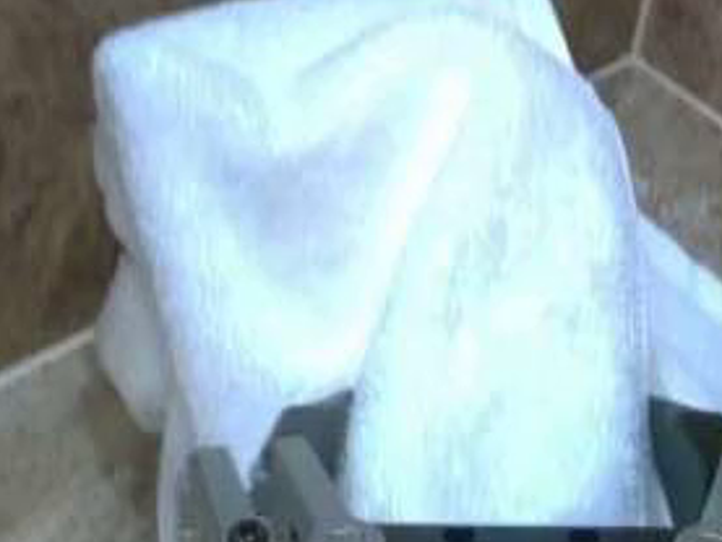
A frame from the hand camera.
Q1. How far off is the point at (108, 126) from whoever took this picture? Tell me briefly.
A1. About 22.4 cm.

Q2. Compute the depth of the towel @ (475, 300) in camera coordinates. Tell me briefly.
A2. 20.4 cm from the camera.

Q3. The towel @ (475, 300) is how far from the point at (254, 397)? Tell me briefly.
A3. About 5.4 cm.

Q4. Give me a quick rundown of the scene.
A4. A bright fluffy fabric item fills most of the view, with loose creases across it. Grey gripper parts show along the bottom edge, and the background is a brown and beige tiled surface with light grout lines.

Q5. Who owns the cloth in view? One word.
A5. Unknown

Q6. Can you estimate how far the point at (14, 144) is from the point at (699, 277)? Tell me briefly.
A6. 26.2 cm

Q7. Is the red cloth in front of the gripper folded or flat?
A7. The cloth is white, not red, and it's draped in loose folds rather than flat.

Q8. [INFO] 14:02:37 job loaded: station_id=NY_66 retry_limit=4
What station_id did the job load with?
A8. The job loaded with station_id NY_66.

